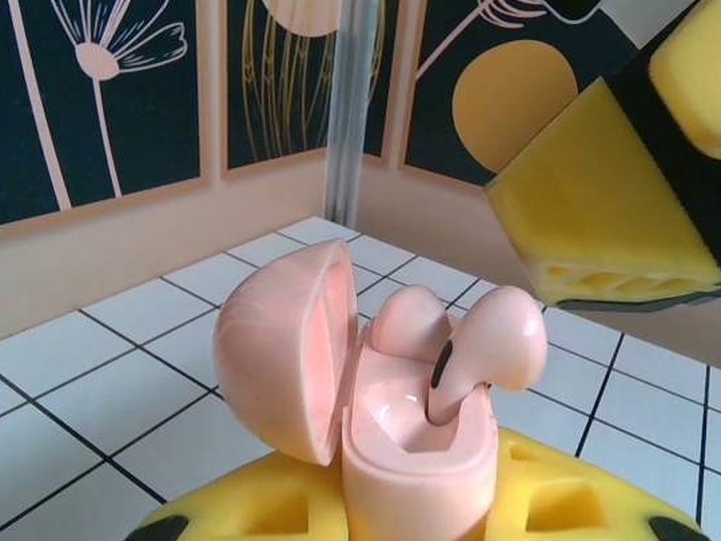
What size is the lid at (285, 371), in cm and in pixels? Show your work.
Physical size ≈ 2.9 cm
Endpoints: (285, 255), (285, 453)
Size in pixels = 453 - 255 = 198 px
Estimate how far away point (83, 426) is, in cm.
41.7
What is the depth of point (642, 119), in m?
0.13
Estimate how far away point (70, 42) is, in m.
0.46
